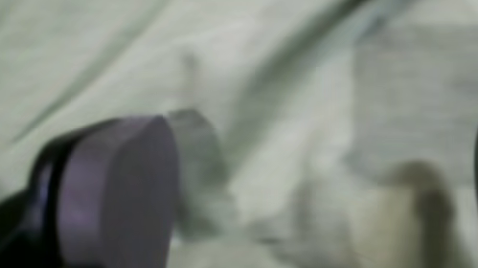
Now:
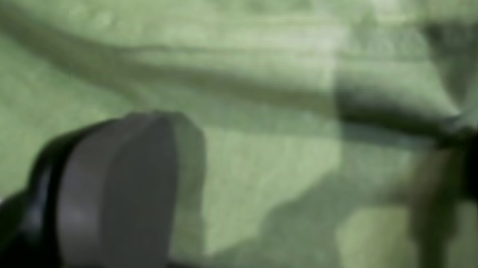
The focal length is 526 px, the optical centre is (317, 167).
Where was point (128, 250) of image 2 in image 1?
on the gripper
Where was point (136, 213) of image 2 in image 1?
on the gripper
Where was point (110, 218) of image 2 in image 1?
on the gripper
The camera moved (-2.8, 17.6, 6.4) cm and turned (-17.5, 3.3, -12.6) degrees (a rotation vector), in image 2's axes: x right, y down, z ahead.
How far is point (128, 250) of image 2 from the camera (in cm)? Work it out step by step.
Same point in image 1: it moves with the camera, so can't triangulate
Depth ≈ 8.2 cm
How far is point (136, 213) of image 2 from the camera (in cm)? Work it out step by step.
Same point in image 1: it moves with the camera, so can't triangulate
Depth ≈ 8.5 cm
